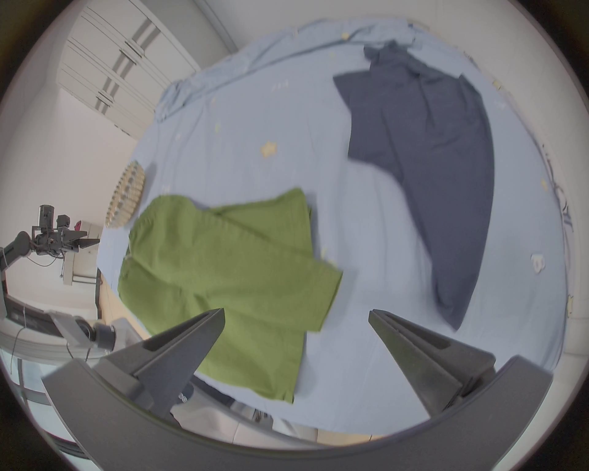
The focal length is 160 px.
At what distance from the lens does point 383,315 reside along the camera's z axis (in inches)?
3.12

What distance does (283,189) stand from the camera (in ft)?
0.771

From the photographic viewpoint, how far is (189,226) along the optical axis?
0.252 meters

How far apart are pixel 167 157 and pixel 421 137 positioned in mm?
682

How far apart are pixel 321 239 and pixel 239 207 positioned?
0.458 ft

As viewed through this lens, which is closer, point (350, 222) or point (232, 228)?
point (350, 222)

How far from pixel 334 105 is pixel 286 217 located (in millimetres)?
248

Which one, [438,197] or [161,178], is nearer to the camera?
[438,197]

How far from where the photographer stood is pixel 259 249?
0.204m

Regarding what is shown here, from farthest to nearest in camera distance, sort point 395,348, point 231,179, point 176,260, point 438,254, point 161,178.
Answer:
point 161,178, point 231,179, point 176,260, point 438,254, point 395,348

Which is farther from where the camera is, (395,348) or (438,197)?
(438,197)

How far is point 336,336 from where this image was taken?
16.6 centimetres

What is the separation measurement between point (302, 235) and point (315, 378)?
186 mm

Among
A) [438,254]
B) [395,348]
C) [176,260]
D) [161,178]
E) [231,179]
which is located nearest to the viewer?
[395,348]

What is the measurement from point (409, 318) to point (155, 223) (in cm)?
49.2

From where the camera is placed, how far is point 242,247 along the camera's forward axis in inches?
8.25

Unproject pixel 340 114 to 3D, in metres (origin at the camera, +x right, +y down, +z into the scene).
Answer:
(0.085, -0.221, 0.241)

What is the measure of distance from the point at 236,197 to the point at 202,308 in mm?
192

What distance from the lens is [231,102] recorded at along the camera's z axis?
1.232 feet

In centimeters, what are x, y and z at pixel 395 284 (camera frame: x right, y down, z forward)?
(11.7, 5.6, 16.0)

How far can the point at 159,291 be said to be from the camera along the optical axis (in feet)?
0.820

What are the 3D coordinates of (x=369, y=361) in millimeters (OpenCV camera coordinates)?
(89, 149, 146)

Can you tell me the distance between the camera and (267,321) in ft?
0.592
